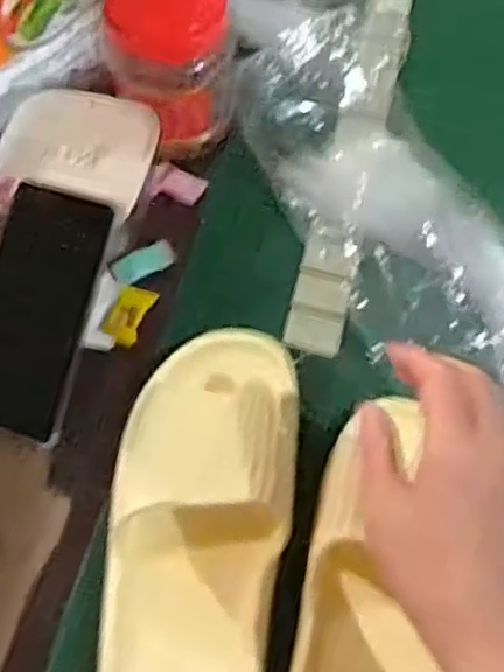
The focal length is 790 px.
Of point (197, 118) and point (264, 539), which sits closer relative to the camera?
point (264, 539)

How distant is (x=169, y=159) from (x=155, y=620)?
0.33 meters

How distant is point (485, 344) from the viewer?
1.778 feet

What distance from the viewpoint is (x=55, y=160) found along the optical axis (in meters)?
0.54

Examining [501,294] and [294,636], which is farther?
[501,294]

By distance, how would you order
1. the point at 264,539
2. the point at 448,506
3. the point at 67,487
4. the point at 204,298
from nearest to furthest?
the point at 448,506
the point at 264,539
the point at 67,487
the point at 204,298

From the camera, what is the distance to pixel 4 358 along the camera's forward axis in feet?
1.70

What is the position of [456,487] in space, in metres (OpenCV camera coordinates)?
(0.089, 0.064, 0.364)

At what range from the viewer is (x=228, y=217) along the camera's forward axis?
598 mm

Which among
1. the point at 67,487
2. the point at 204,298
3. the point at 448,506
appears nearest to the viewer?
the point at 448,506

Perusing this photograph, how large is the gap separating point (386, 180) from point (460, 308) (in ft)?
0.36

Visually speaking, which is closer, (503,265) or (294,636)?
(294,636)

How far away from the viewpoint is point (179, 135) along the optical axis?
0.59m

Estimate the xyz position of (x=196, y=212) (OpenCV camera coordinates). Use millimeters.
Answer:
(-43, -95, 601)

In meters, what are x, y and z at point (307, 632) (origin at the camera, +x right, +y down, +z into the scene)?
(0.029, 0.157, 0.459)

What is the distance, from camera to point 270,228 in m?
0.59

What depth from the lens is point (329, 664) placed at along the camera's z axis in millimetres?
455

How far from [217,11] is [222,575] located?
1.199 feet

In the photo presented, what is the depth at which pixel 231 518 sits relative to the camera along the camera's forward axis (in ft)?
1.53

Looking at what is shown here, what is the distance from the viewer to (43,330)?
1.697 feet

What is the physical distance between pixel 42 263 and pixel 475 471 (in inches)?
11.85

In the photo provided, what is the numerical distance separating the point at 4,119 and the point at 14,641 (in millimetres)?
341

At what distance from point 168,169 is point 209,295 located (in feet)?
0.37
